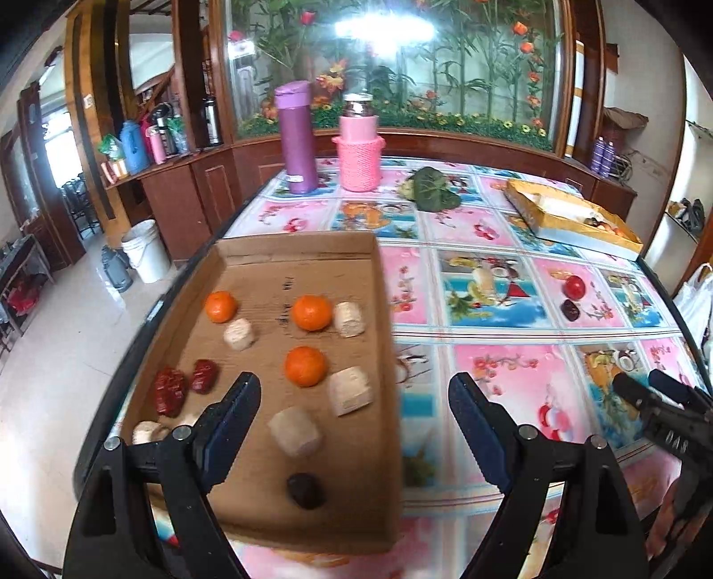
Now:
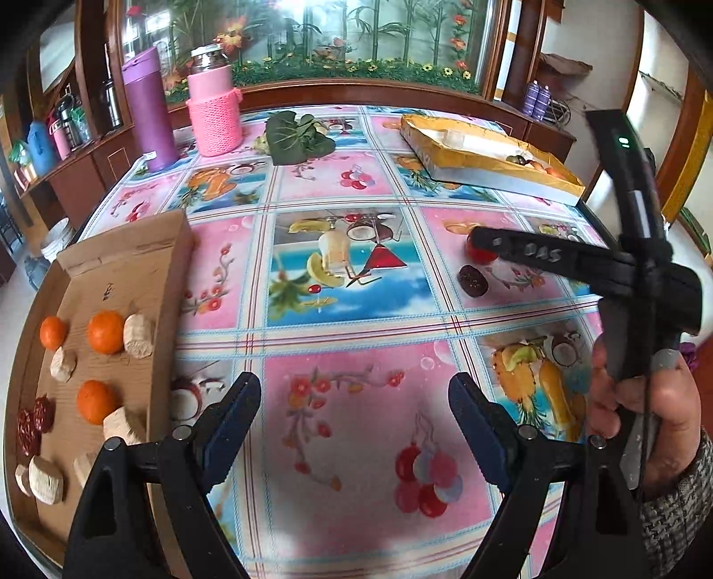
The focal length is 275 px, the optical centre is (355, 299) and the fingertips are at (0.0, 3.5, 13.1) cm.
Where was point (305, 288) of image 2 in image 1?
[471, 304]
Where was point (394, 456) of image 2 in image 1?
[537, 409]
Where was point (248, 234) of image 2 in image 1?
[420, 261]
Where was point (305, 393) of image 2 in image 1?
[484, 368]
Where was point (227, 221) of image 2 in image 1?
[397, 248]
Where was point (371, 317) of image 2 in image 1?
[515, 326]
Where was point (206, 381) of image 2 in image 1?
[411, 357]
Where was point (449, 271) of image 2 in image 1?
[555, 303]
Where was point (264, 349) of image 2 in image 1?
[452, 339]
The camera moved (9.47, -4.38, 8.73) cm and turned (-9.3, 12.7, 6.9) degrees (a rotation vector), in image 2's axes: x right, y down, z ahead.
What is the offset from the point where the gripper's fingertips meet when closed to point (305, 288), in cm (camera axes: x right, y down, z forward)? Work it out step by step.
Match in image 1: (471, 304)
Lens distortion: too large to triangulate
Depth ≈ 20.0 cm
Right of the camera = (x − centre x) × depth ÷ focal length = (305 − 355) × 20.0 ÷ 275 = -3.6 cm
Down from the camera = (y − centre y) × depth ÷ focal length = (288 − 299) × 20.0 ÷ 275 = -0.8 cm
Offset = (right, down, depth) − fingertips = (-3.6, -0.8, 20.0) − (0.0, 3.5, 13.1) = (-3.6, -4.3, 6.9) cm
Between the fingers? no
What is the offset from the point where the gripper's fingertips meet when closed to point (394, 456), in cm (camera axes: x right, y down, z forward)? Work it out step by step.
Match in image 1: (537, 409)
Lens distortion: noticeable, but triangulation still works here
With the camera's turn undone = (537, 409) rotated by (9.3, -12.7, -6.9) degrees = (462, 335)
Disparity in y = 335 − 456 = -121 px
Pixels from centre = 335 − 299 = 36 px
Depth = (focal length × move down − pixels from centre × move ahead) ÷ disparity = (275 × (-4.38) − 36 × 8.73) ÷ (-121) = (-1204.5 − 314.28) ÷ (-121) = -1518.78 ÷ (-121) = 12.6 cm
Right of the camera ≈ 2.0 cm
Down from the camera ≈ 8.3 cm
Offset = (right, down, depth) − fingertips = (2.0, 8.3, 12.6) − (0.0, 3.5, 13.1) = (2.0, 4.8, -0.5) cm
Between the fingers? no
